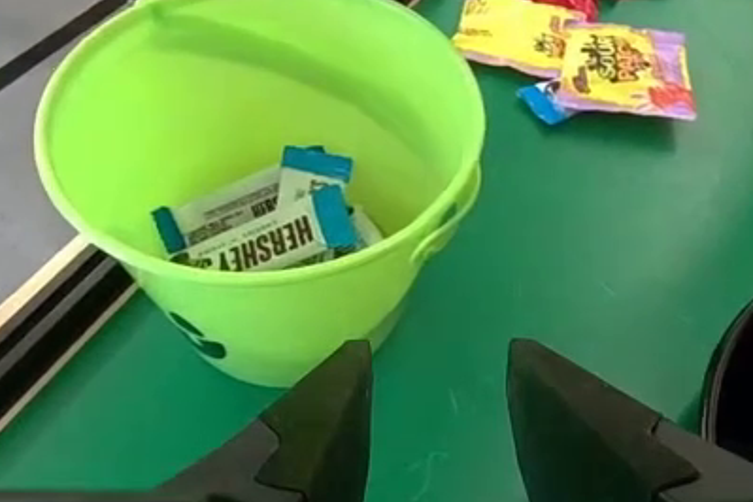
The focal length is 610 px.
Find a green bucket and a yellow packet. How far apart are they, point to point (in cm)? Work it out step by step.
Green bucket: at (255, 63), depth ≈ 25.6 cm
Yellow packet: at (510, 33), depth ≈ 40.2 cm
Gap across the image ≈ 15.2 cm
Depth gap = 40.2 − 25.6 = 14.6 cm
Total distance = √(gap across the image² + depth gap²) = √(15.2² + 14.6²) = 21.1 cm
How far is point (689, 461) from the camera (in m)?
0.063
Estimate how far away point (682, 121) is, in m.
0.374
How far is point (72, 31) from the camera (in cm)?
174.6
